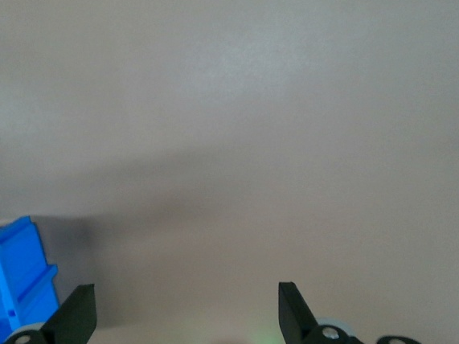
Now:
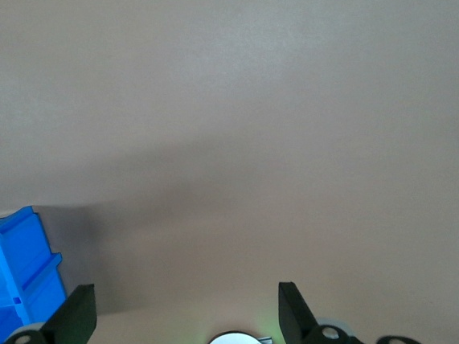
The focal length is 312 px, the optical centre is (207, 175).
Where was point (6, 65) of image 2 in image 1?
[12, 75]
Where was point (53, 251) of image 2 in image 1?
[49, 262]
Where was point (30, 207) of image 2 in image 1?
[28, 217]
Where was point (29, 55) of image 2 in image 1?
[36, 65]
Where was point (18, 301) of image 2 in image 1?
[13, 314]
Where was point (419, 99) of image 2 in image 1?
[417, 122]
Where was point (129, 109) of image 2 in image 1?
[134, 122]
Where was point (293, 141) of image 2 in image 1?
[295, 159]
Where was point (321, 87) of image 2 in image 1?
[323, 107]
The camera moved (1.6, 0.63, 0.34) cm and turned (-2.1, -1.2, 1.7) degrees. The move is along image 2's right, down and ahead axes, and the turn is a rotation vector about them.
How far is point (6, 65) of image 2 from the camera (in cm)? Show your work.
Match in image 1: (12, 75)
Lens distortion: small
Corrected for the turn = (12, 75) rotated by (2.1, 1.2, -1.7) degrees = (16, 69)
Parallax in x = 16 − 6 = 10 px
Pixels from centre = 16 − 207 = -191 px
Depth = (focal length × move right − pixels from centre × move ahead) / parallax = (312 × 1.6 − (-191) × 0.34) / 10 = (499.2 − (-64.94)) / 10 = 564.14 / 10 = 56.4 cm
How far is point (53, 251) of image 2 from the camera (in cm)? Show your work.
Match in image 1: (49, 262)
Lens distortion: small
Corrected for the turn = (49, 262) rotated by (2.1, 1.2, -1.7) degrees = (61, 253)
Parallax in x = 61 − 53 = 8 px, too small to triangulate
Estimated depth ≈ 67.3 cm
